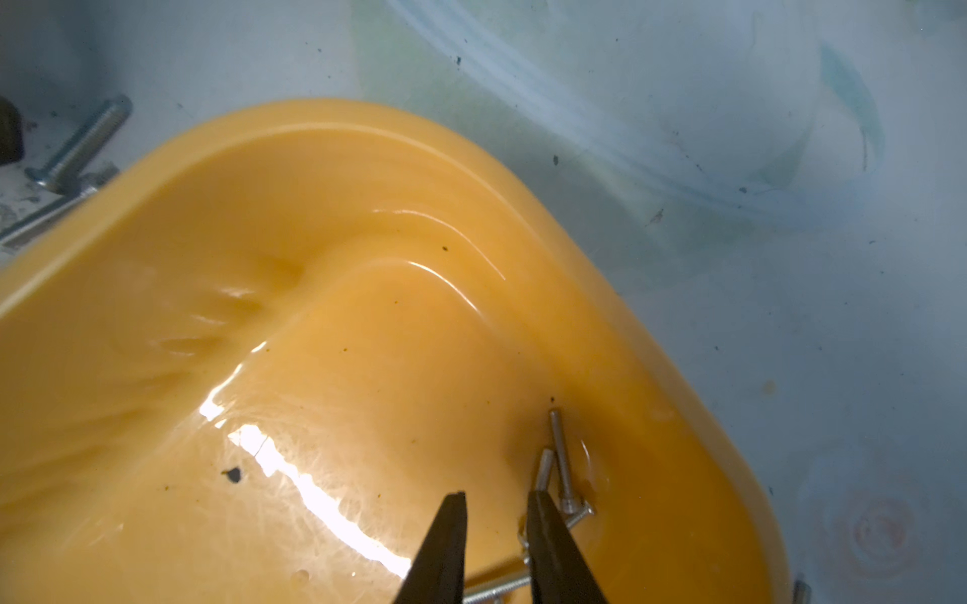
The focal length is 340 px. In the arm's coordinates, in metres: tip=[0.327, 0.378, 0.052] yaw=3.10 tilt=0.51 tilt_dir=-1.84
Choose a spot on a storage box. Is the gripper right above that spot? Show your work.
Storage box: pixel (470, 313)
Spot straight below the gripper: (478, 459)
Gap right in the image ≈ -0.004 m
Gap up in the image ≈ 0.052 m
Image right, in the arm's axes = (cos(yaw), sin(yaw)) = (cos(3.10), sin(3.10)) = (-0.999, 0.042)
Image up, in the arm's axes = (-sin(yaw), cos(yaw)) = (-0.042, -0.999)
Move = gap right × image right + gap up × image up = -0.004 × (-0.999, 0.042) + 0.052 × (-0.042, -0.999) = (0.002, -0.052) m
New position = tip + move = (0.327, 0.378) + (0.002, -0.052) = (0.329, 0.326) m
Length of the move = √(0.002² + (-0.052)²) = 0.052 m
Lined up (within 0.02 m)? 0.052 ≥ 0.02, so no
